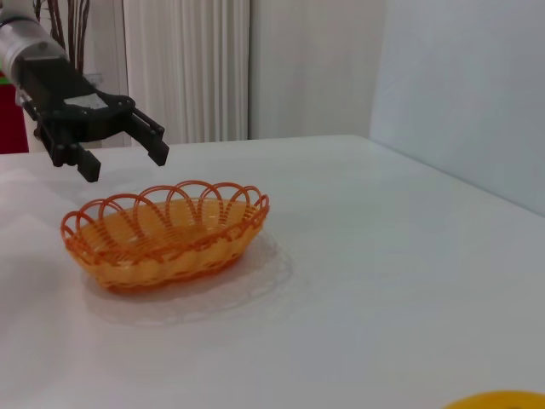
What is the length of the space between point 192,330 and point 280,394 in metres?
0.084

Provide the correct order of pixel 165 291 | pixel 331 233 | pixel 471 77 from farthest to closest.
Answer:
pixel 471 77 → pixel 331 233 → pixel 165 291

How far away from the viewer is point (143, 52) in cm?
174.1

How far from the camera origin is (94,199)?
1.847 ft

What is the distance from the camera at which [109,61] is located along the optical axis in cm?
190.2

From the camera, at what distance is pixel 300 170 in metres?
0.708

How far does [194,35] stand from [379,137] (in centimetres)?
112.0

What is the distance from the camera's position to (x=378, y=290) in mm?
408

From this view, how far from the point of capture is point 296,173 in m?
0.695

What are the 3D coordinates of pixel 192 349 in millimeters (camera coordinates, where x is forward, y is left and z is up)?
(329, 55, -92)

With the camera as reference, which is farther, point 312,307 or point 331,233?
point 331,233

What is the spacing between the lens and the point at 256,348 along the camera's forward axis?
33.4 cm

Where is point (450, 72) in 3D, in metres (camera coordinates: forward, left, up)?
(0.711, -0.235, 0.182)

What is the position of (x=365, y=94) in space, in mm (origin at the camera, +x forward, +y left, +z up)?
(1182, -200, 255)

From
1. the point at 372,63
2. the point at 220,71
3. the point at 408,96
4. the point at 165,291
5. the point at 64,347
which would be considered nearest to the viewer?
the point at 64,347

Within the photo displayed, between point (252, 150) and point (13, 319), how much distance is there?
1.629ft

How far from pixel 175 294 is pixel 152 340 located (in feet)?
0.190

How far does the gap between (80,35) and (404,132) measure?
6.120 ft

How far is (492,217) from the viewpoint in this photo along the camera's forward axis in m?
0.569

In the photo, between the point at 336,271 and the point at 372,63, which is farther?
the point at 372,63

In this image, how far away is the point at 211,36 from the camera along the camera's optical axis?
71.30 inches

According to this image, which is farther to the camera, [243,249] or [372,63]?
[372,63]

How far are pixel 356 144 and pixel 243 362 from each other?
60.3 centimetres
